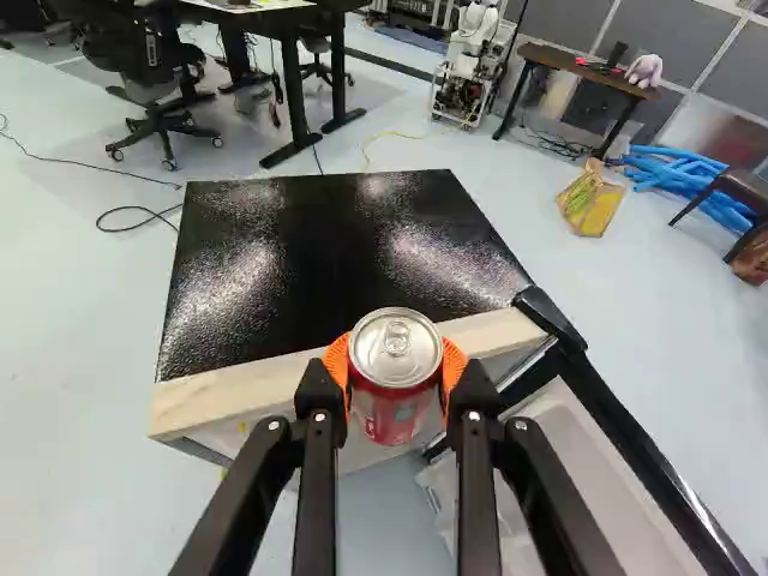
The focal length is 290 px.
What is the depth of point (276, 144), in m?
2.09
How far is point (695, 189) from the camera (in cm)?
233.4
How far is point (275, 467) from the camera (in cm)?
11.4
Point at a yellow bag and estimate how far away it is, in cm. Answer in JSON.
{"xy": [591, 201], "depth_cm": 184.1}
